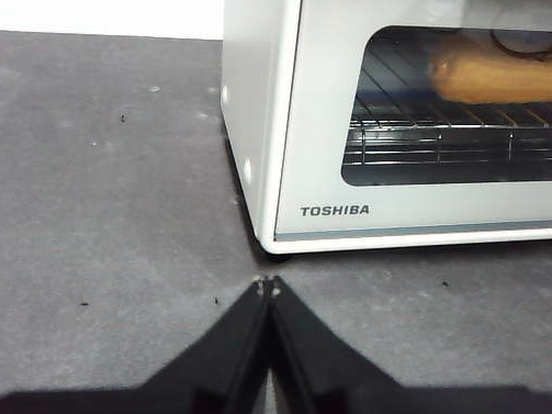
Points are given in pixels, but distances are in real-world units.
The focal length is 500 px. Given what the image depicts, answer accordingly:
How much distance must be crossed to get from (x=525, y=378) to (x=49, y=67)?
54.9 cm

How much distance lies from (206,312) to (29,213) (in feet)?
0.503

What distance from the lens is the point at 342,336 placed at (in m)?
0.279

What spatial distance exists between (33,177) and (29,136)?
6.9 cm

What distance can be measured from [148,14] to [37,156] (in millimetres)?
356

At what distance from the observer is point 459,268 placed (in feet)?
1.107

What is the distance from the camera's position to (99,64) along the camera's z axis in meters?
0.588

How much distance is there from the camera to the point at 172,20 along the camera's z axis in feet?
2.259

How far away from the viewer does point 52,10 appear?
2.155 feet

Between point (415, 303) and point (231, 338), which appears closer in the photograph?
point (231, 338)

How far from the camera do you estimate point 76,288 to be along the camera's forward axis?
289 mm

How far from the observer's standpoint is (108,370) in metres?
0.247

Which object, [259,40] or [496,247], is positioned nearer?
[259,40]

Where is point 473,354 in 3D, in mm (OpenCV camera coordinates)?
(108, 80, 277)

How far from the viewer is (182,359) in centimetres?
8.8

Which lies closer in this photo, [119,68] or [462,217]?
[462,217]

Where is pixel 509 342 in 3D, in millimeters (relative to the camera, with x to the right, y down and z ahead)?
(131, 76, 287)
